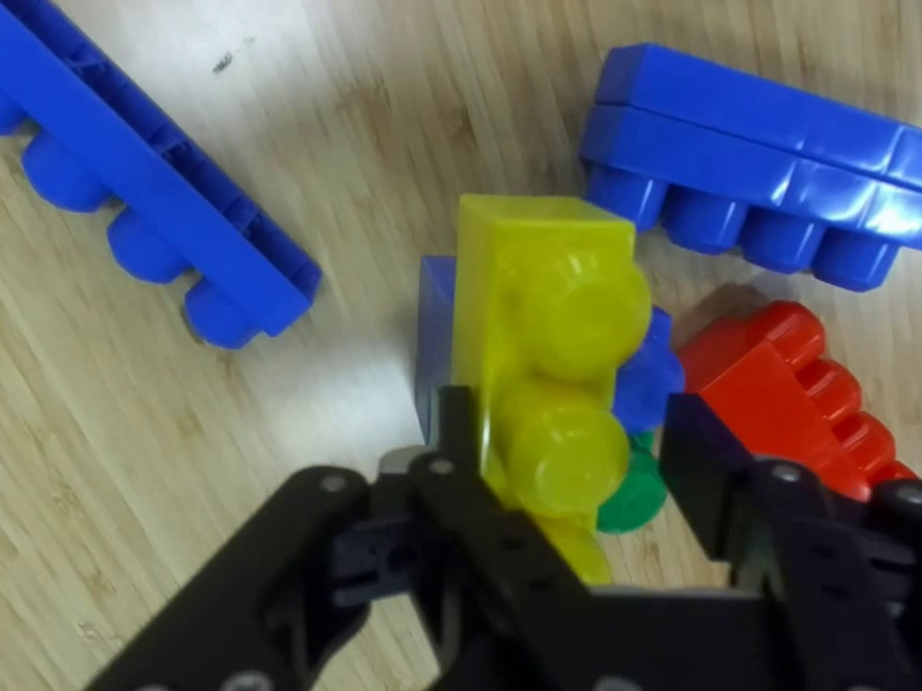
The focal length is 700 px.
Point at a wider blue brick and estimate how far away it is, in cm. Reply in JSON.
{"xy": [18, 68], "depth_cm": 18.9}
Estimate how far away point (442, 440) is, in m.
0.140
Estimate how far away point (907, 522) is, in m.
0.114
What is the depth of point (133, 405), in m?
0.258
